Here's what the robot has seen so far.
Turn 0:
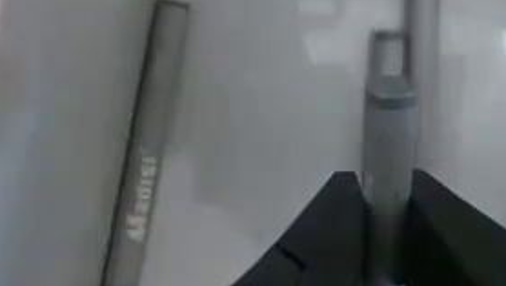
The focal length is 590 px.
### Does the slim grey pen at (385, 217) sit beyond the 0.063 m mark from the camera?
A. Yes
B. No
A.

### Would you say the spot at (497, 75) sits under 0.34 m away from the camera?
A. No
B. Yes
B.

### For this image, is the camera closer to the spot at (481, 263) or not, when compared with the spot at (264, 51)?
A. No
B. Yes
B.

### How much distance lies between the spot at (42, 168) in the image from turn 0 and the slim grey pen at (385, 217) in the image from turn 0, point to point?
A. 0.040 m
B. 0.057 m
B.

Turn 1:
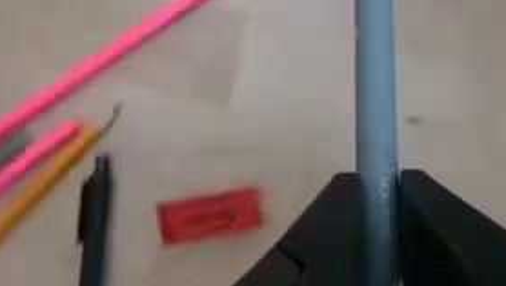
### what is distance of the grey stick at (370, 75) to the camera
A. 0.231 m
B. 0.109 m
B.

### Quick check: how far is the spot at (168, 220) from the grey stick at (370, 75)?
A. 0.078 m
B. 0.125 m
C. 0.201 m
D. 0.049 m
C.

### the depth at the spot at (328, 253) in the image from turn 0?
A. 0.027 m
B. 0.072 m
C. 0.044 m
B.

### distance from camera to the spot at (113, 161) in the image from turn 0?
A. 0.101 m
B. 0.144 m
B.

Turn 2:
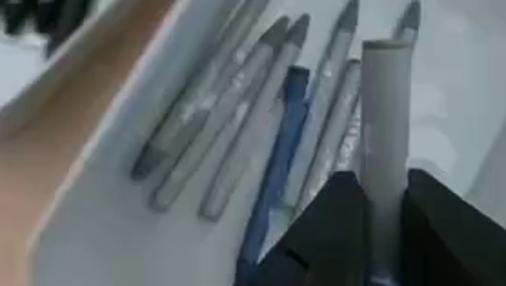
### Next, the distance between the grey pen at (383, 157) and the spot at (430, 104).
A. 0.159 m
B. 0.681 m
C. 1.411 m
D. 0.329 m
A.

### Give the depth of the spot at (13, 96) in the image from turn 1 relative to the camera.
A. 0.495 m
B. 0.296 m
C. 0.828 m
B.

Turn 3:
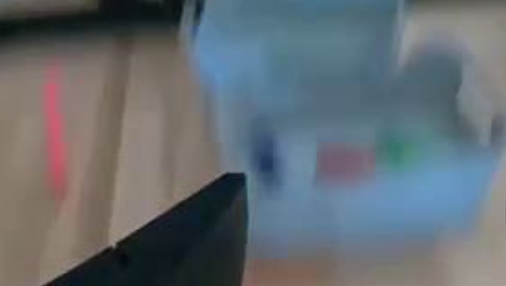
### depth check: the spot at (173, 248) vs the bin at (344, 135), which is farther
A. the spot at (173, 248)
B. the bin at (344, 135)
B.

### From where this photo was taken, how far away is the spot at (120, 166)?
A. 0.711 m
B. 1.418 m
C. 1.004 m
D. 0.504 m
D.

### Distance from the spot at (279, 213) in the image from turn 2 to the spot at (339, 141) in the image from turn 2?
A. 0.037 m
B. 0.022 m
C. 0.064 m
A.

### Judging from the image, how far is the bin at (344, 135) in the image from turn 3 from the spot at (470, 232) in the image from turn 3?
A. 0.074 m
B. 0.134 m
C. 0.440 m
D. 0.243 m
B.

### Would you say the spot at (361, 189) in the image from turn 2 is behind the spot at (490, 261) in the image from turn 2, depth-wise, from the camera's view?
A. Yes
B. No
A.

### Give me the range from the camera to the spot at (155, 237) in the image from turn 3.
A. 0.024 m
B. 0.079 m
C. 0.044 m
B.

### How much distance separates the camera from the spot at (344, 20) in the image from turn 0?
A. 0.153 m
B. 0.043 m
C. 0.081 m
A.

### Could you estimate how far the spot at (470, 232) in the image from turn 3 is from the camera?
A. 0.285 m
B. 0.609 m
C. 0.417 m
C.

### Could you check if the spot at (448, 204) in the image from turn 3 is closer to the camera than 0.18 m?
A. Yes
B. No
B.

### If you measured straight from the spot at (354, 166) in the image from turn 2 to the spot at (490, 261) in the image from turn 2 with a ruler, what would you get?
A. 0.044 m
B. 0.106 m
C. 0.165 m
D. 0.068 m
C.

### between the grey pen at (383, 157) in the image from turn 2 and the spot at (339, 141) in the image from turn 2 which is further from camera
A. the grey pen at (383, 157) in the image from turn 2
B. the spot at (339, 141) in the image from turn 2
B.

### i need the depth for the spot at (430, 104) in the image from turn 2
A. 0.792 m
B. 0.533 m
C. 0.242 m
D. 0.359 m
C.

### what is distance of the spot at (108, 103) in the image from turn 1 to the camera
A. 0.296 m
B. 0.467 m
A.

